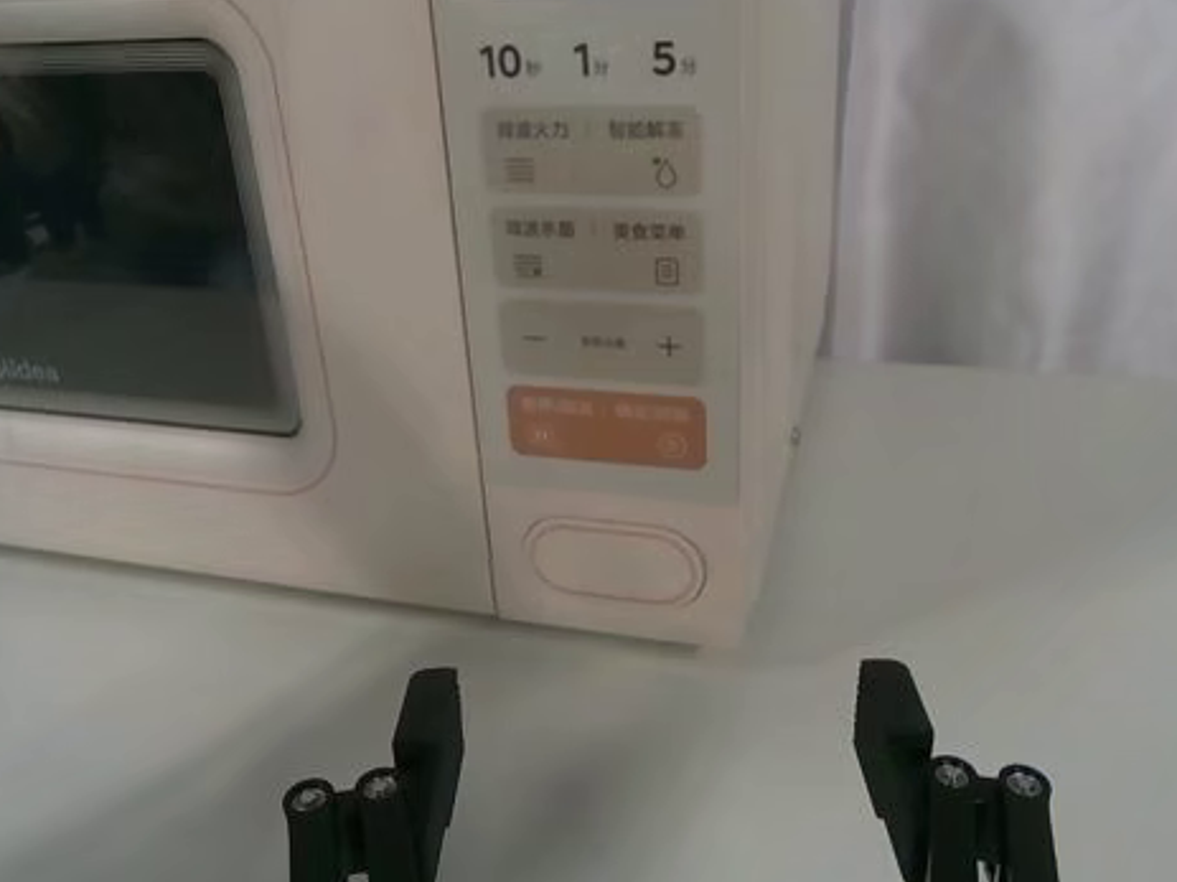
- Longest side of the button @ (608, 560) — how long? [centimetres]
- Approx. 5.6 cm.
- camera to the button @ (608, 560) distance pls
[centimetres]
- Approx. 30.8 cm.
